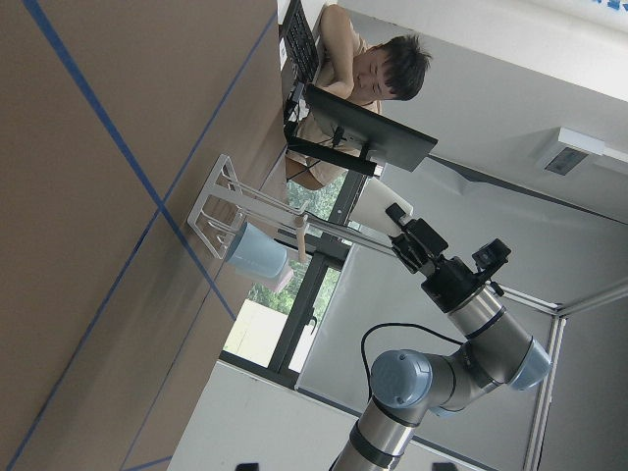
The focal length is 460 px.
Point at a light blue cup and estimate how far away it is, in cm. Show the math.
Pixel: (256, 254)
Edges: (234, 239), (280, 270)
Apparent size = √((280 - 234)² + (270 - 239)²) = 55 px
Real size ≈ 9.0 cm
Depth = focal length × real size / apparent size = 460 × 9.0 / 55 = 75.3 cm
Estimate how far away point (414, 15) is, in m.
2.235
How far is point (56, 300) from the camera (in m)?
0.471
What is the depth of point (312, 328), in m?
2.772
